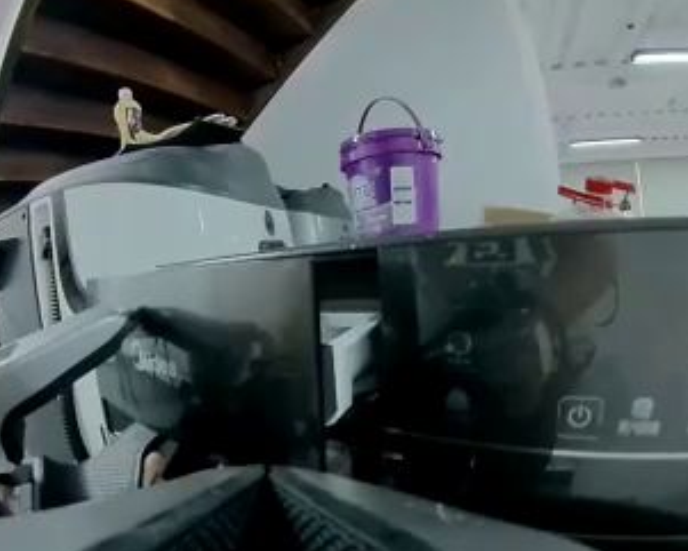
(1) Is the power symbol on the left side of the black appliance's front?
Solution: No, it's on the right side.
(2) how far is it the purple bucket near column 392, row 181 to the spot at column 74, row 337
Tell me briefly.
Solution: They're about 465 mm apart.
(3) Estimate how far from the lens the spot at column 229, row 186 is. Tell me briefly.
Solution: Depth: 568 mm.
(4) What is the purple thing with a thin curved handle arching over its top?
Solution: A plastic bucket.
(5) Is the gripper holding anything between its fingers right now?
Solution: No, nothing visible between them.
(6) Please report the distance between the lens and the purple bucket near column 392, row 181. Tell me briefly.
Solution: Looks like 513 mm.
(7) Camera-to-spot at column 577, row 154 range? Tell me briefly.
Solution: 5106 mm, roughly.
